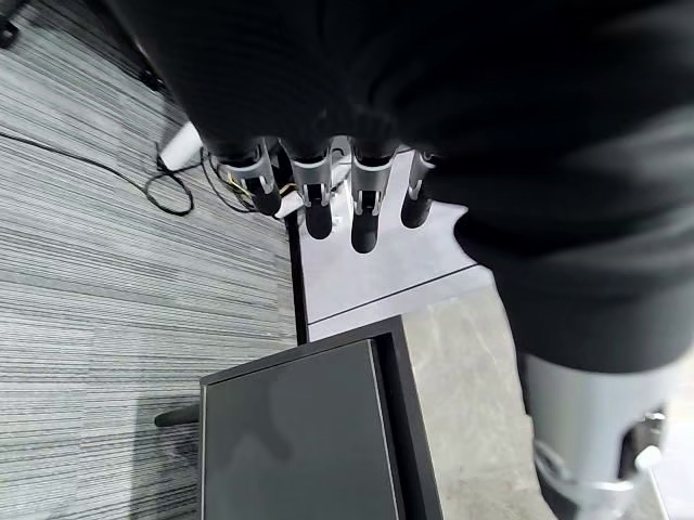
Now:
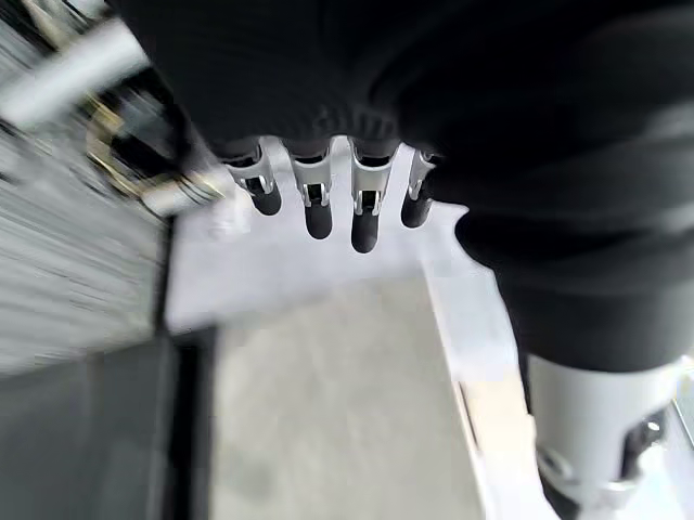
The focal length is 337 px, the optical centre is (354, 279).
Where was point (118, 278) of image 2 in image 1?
[264, 277]
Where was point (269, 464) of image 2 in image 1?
[451, 409]
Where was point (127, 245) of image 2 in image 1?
[264, 249]
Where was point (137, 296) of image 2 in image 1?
[278, 289]
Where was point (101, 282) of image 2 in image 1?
[253, 282]
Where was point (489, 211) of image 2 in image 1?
on the gripper
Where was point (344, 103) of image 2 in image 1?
on the gripper
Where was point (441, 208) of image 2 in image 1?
hidden
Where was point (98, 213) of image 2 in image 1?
[241, 228]
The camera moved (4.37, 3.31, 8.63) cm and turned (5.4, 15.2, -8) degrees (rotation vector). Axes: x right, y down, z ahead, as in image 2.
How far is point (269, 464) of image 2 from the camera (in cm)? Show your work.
Same point in image 1: (451, 409)
Lens distortion: small
With the camera's turn undone = (451, 409) rotated by (-5.4, -15.2, 8) degrees = (340, 448)
Disparity in x = 340 - 269 = 71 px
Pixels from centre = 340 - 354 = -14 px
Depth = (focal length * move right - pixels from centre * move ahead) / disparity = (337 * 4.37 - (-14) * 8.63) / 71 = (1472.69 - (-120.82)) / 71 = 1593.51 / 71 = 22.4 cm
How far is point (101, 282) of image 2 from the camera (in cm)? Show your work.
Same point in image 1: (253, 282)
Lens distortion: small
With the camera's turn undone = (253, 282) rotated by (-5.4, -15.2, 8) degrees = (142, 294)
Disparity in x = 142 - 101 = 41 px
Pixels from centre = 142 - 354 = -212 px
Depth = (focal length * move right - pixels from centre * move ahead) / disparity = (337 * 4.37 - (-212) * 8.63) / 41 = (1472.69 - (-1829.56)) / 41 = 3302.25 / 41 = 80.5 cm
